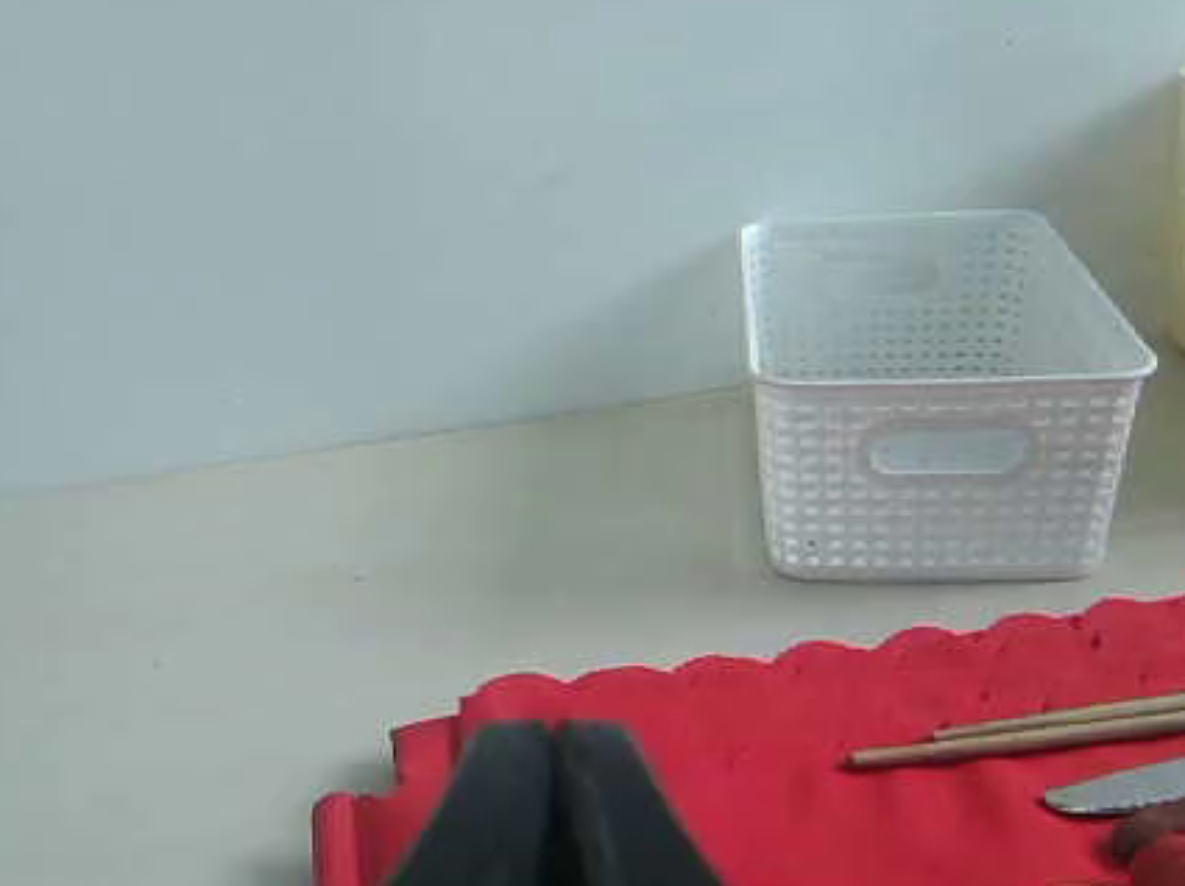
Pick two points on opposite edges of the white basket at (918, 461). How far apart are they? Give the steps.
Real span ≈ 13.6 cm
Edge pixels: (757, 407), (1139, 388)
Apparent span = √((1139 − 757)² + (407 − 388)²) = 382 px
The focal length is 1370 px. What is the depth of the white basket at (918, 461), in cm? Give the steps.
Distance from the camera = focal length × real span / apparent span = 1370 × 13.6 / 382 = 48.8 cm
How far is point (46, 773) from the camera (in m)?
0.487
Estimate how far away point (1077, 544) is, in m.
0.534
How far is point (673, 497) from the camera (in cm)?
65.4
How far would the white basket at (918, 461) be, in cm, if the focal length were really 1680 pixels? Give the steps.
Distance from the camera = focal length × real span / apparent span = 1680 × 13.6 / 382 = 59.8 cm
